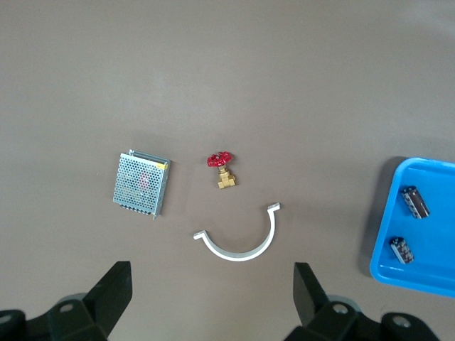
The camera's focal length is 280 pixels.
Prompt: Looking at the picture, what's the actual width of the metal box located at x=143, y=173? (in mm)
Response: Roughly 106 millimetres.

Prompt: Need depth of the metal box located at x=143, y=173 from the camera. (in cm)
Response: Roughly 58 centimetres.

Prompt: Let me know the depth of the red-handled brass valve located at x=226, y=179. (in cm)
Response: Roughly 57 centimetres.

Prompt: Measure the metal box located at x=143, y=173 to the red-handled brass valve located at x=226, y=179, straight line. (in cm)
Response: Roughly 18 centimetres.

